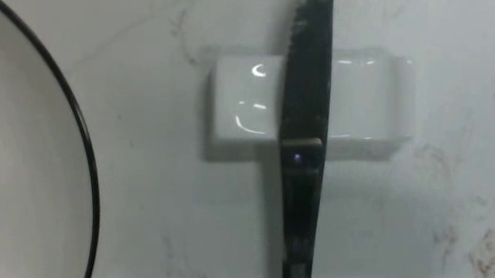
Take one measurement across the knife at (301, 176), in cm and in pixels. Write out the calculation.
True size ~ 1.4 cm
Edge pixels: (281, 175), (322, 178)
Apparent size = sqrt((322 - 281)**2 + (178 - 175)**2) = 41 px
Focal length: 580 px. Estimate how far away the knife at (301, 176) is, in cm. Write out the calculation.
Depth = focal length * true size / apparent size = 580 * 1.4 / 41 = 19.8 cm
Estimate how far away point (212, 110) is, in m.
0.20
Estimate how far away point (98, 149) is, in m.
0.21
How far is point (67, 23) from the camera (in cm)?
21.8
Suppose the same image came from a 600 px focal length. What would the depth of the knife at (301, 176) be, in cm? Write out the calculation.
Depth = focal length * true size / apparent size = 600 * 1.4 / 41 = 20.5 cm
